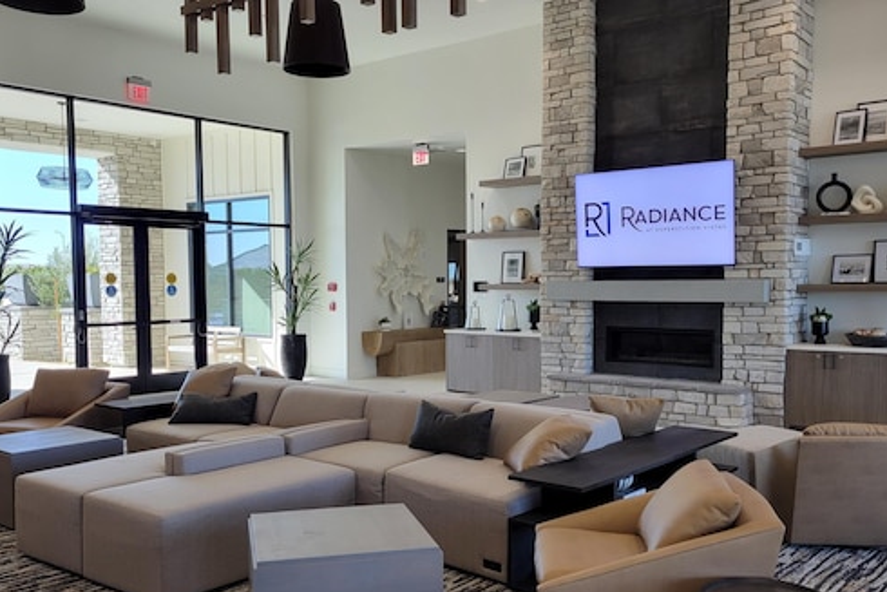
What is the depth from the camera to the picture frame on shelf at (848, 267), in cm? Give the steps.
Opposite edges: (831, 268), (872, 268)
Physical size parallel to the image plane ≈ 36.7 cm
Size in the image = 872 - 831 = 41 px
Focal length ≈ 810 px
Distance = focal length * physical size / size in the image = 810 * 36.7 / 41 = 725.0 cm
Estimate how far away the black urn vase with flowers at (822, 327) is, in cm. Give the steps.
Opposite edges: (823, 307), (814, 343)
Physical size parallel to the image plane ≈ 33.8 cm
Size in the image = sqrt((823 - 814)^2 + (343 - 307)^2) = 37 px
Distance = focal length * physical size / size in the image = 810 * 33.8 / 37 = 739.9 cm
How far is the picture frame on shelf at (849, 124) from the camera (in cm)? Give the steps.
Opposite edges: (849, 109), (849, 143)
Physical size parallel to the image plane ≈ 29.9 cm
Size in the image = 143 - 109 = 34 px
Distance = focal length * physical size / size in the image = 810 * 29.9 / 34 = 712.3 cm
